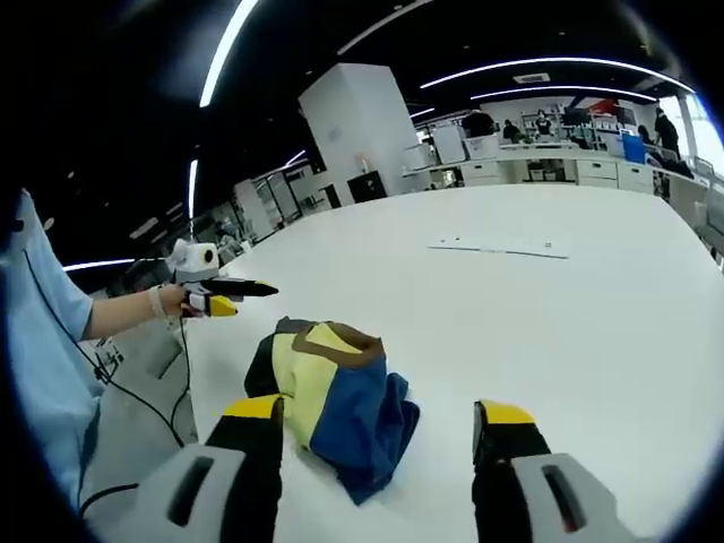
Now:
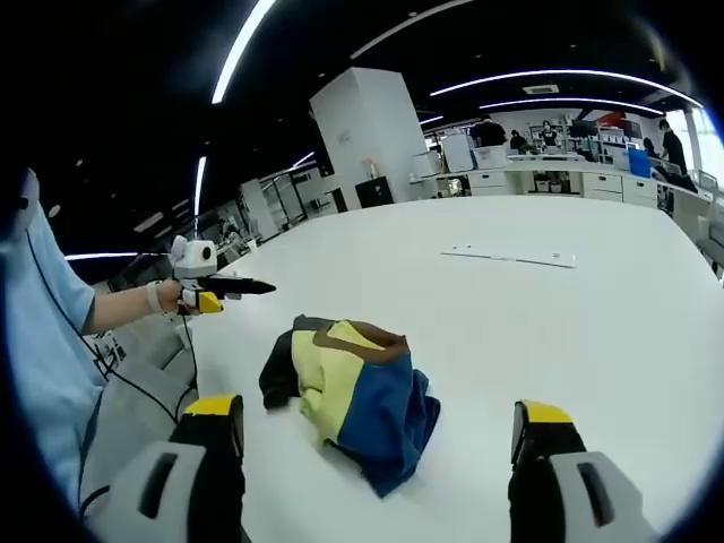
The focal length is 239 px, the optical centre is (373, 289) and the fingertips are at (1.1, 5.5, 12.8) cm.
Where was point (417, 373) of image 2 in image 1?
[395, 377]
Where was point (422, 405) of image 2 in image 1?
[399, 411]
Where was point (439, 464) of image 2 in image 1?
[417, 470]
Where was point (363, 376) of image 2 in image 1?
[337, 381]
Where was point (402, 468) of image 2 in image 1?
[373, 477]
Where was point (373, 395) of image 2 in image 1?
[347, 400]
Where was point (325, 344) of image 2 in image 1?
[301, 348]
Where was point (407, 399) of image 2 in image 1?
[379, 405]
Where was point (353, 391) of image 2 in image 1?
[326, 397]
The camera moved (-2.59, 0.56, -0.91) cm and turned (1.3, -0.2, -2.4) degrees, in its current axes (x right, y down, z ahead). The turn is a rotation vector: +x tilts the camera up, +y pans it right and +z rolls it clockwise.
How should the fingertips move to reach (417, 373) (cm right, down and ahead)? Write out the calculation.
Match in image 1: (395, 377)
Lens distortion: too large to triangulate
Depth by eye ≈ 22.3 cm
Right of the camera ≈ 4.4 cm
Down from the camera ≈ 8.3 cm
From the fingertips = (right, down, depth) - fingertips = (4.4, 8.3, 22.3) - (1.1, 5.5, 12.8) = (3.3, 2.8, 9.5) cm
Would the fingertips close on that exact spot? no
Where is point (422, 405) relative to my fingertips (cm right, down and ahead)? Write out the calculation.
Match in image 1: (399, 411)
Lens distortion: too large to triangulate
Depth by eye ≈ 19.6 cm
Right of the camera ≈ 4.4 cm
Down from the camera ≈ 10.5 cm
From the fingertips = (right, down, depth) - fingertips = (4.4, 10.5, 19.6) - (1.1, 5.5, 12.8) = (3.3, 5.0, 6.8) cm
Would the fingertips close on that exact spot? no
